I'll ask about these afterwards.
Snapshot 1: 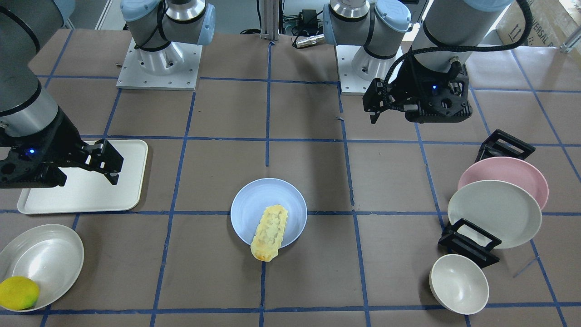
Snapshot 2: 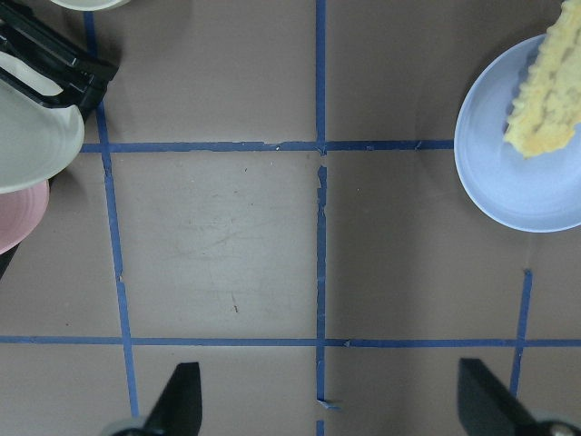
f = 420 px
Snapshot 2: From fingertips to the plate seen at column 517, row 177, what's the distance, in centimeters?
39.3 cm
